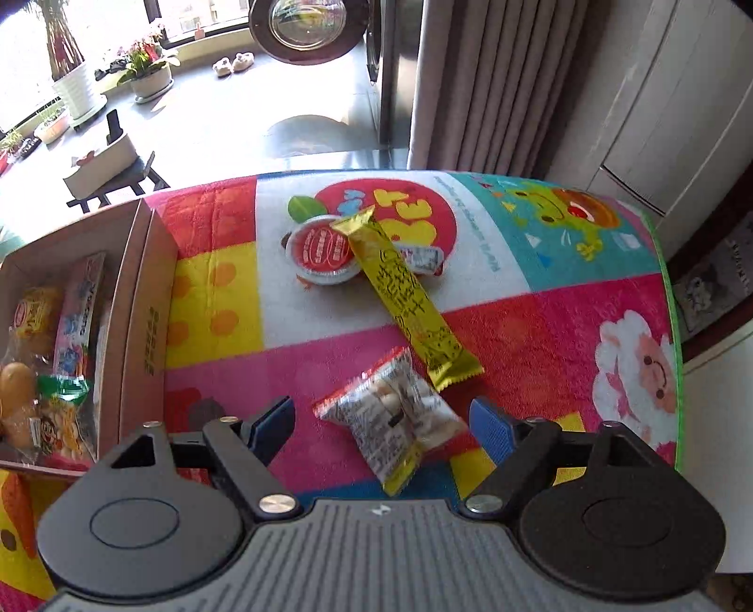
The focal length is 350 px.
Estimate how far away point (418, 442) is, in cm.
18.2
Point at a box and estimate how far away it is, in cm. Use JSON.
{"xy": [134, 238], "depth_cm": 18.4}
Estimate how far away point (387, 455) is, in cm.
17.6
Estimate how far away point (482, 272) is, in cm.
25.4
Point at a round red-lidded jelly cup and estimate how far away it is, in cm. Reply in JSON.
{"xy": [320, 253], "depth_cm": 24.0}
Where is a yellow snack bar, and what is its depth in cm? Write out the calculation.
Position in the image: (448, 362)
Endpoints: (388, 310), (422, 287)
Span in pixels = sqrt((422 - 388)^2 + (310 - 287)^2) = 41 px
True span: about 2.6 cm
Depth = focal length * true span / span in pixels = 350 * 2.6 / 41 = 22.2 cm
